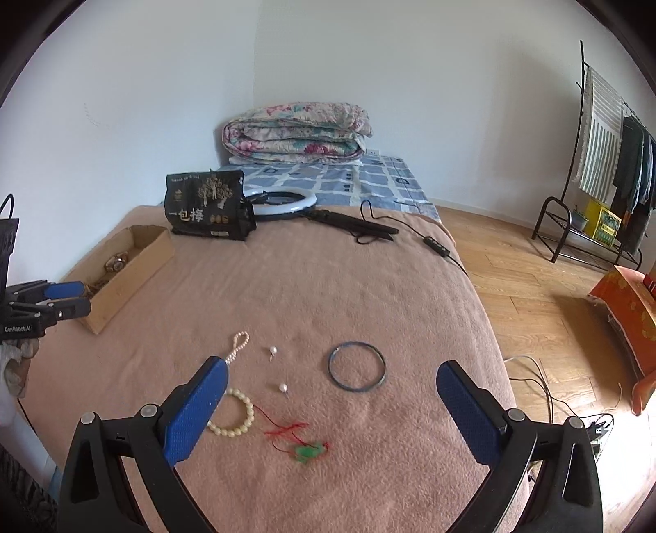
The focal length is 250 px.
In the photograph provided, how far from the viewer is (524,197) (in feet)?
4.754

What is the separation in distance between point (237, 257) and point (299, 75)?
1493 millimetres

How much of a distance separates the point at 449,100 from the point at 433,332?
1651 millimetres

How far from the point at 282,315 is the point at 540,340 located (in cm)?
98.1

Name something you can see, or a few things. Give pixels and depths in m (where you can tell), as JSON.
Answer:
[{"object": "fuzzy pink blanket", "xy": [328, 287], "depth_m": 0.404}, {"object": "thin dark bangle", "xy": [357, 367]}, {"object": "fine pearl strand", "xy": [237, 346]}, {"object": "cream bead bracelet", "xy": [235, 418]}]

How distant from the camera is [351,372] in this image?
0.287 m

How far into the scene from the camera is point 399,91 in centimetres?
121.0

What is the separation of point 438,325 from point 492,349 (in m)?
0.099

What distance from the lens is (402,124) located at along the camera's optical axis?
1.353m

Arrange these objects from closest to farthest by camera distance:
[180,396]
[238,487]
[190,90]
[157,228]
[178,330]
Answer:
[180,396] → [238,487] → [178,330] → [157,228] → [190,90]

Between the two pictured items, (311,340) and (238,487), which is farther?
(311,340)

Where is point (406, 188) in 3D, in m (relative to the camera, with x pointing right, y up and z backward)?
(0.306, 0.384, -0.922)

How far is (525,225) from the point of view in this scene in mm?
1585

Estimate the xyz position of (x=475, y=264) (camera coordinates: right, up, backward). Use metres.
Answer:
(0.724, 0.103, -1.101)

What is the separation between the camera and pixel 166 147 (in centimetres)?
74.3

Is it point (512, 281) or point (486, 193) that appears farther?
point (486, 193)

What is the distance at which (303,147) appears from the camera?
111.0cm

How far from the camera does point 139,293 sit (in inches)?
14.66
